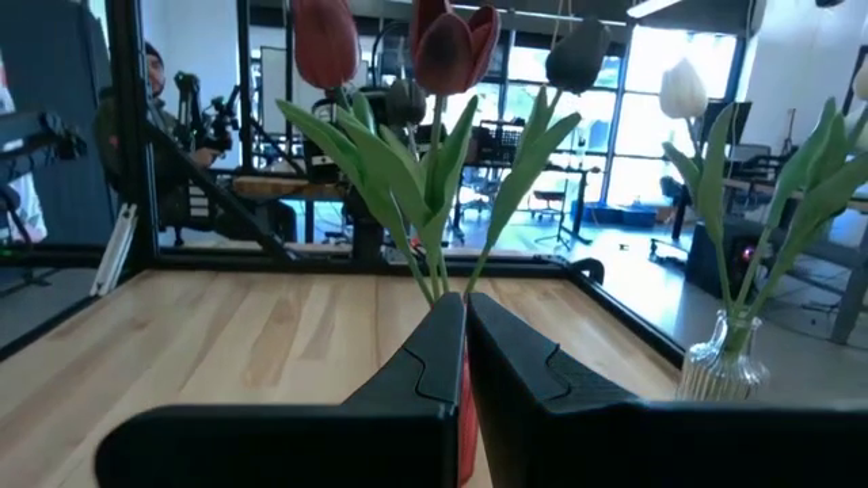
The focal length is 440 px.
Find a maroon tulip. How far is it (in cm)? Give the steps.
Position in the image: (327, 35)
Opposite edges: (295, 45), (357, 41)
Size in pixels = √((357 − 295)² + (45 − 41)²) = 62 px
Real size ≈ 2.9 cm
Depth = focal length × real size / size in pixels = 440 × 2.9 / 62 = 20.6 cm
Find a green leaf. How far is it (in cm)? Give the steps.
Position in the image: (318, 129)
Opposite edges: (292, 104), (367, 177)
Size in pixels = √((367 − 292)² + (177 − 104)²) = 105 px
Real size ≈ 5.6 cm
Depth = focal length × real size / size in pixels = 440 × 5.6 / 105 = 23.5 cm
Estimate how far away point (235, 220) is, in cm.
70.2
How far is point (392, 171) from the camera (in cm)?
23.9
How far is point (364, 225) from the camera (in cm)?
74.4
